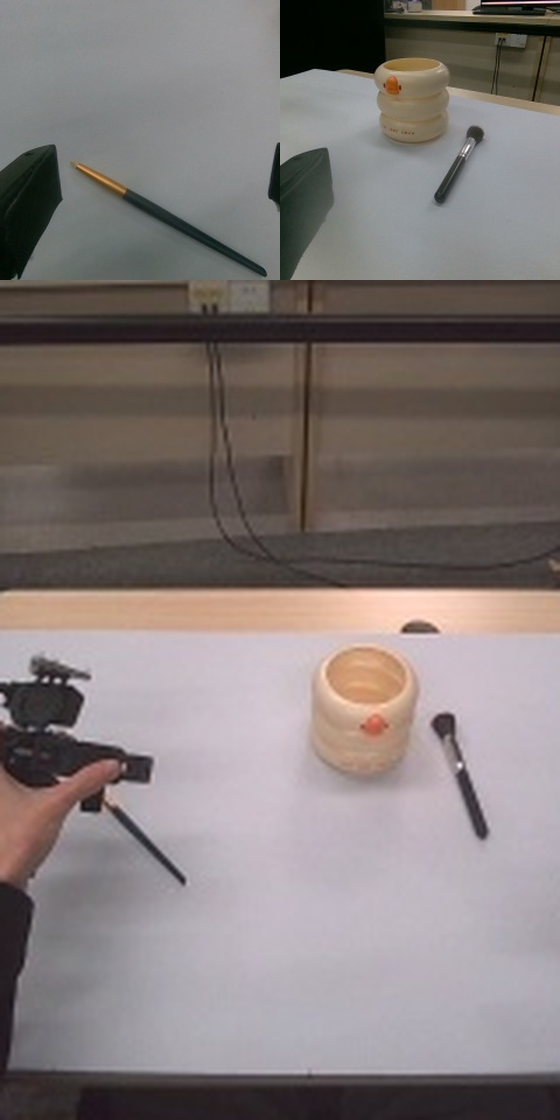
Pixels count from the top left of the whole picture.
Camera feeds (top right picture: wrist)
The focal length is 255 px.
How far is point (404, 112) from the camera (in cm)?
32.7
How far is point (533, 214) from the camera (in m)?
0.24
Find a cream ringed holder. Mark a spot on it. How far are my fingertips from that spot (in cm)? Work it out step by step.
Where the fingertips would meet: at (451, 154), depth: about 11.2 cm
Cream ringed holder: at (412, 101), depth: about 32.2 cm
Forward = object depth - fingertip depth = 32.2 - 11.2 = 21.0 cm
Right of the fingertips: about -3.3 cm
Down from the fingertips: about -5.5 cm
Straight-line distance = sqrt(forward^2 + right^2 + down^2) = sqrt(21.0^2 + (-3.3)^2 + (-5.5)^2) = 22.0 cm
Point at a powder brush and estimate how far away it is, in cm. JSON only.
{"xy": [458, 164], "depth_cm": 29.6}
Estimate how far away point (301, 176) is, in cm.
6.6
